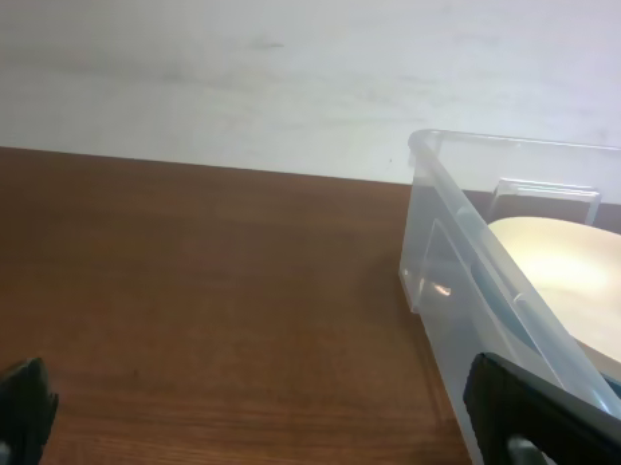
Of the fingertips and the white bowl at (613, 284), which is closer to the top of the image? the white bowl at (613, 284)
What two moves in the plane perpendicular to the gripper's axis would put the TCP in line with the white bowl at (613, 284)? right by 29.6 cm / down by 13.4 cm
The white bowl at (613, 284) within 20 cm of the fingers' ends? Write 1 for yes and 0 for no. 0
